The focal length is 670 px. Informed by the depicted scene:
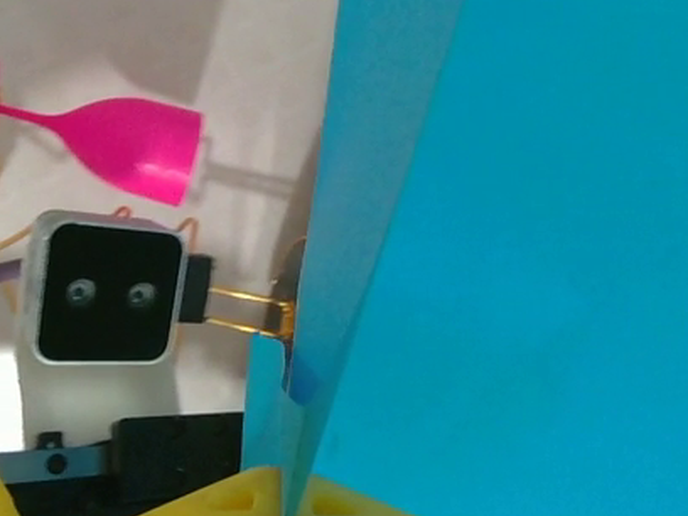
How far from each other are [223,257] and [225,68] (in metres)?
0.196

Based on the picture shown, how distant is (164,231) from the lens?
0.653ft

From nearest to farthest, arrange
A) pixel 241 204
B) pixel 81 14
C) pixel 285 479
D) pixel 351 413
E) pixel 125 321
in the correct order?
1. pixel 285 479
2. pixel 351 413
3. pixel 125 321
4. pixel 81 14
5. pixel 241 204

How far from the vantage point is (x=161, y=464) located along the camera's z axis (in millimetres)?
196

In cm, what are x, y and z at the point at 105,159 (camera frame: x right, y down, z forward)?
(-19.1, -7.9, 51.5)

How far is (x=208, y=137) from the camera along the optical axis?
67.4 cm

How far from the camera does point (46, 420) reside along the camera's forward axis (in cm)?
19.6

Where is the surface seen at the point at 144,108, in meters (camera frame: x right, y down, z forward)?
(-0.164, -0.122, 0.528)

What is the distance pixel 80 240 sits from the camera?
0.185 meters

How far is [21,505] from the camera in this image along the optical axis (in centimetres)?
17.8

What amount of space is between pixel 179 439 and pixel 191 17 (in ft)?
1.778

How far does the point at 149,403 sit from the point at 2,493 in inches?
3.22

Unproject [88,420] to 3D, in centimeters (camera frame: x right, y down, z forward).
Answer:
(-8.0, 5.1, 20.1)

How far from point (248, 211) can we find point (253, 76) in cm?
14.1

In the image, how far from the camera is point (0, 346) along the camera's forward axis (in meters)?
0.625

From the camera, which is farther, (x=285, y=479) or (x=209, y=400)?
(x=209, y=400)

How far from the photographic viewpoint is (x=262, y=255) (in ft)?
2.357

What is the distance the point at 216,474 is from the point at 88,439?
1.64 inches

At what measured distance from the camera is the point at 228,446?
208 mm

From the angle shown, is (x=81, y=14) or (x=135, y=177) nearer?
(x=135, y=177)

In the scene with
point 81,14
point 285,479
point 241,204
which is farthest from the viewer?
point 241,204

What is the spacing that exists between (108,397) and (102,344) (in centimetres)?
2.0

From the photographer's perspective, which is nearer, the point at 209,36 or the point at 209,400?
the point at 209,36
